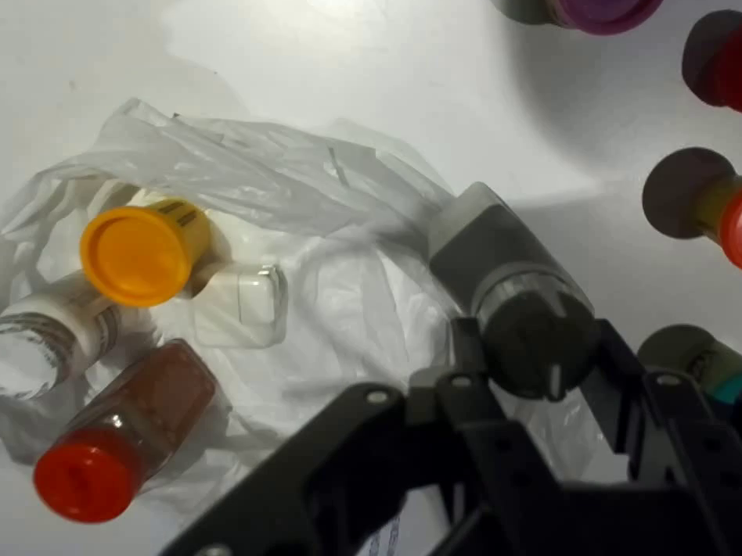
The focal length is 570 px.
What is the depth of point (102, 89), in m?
0.304
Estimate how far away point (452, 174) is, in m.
0.322
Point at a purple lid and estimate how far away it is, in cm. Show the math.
Pixel: (601, 19)
Edges: (558, 14), (652, 14)
Span in pixels = 652 - 558 = 94 px
Real span ≈ 3.9 cm
Depth = focal length * real span / span in pixels = 570 * 3.9 / 94 = 23.6 cm
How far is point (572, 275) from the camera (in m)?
0.343
